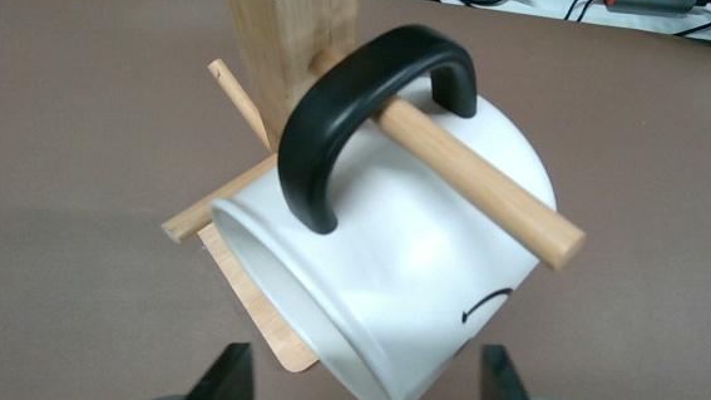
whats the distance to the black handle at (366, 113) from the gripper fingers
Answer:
9.7 cm in a straight line.
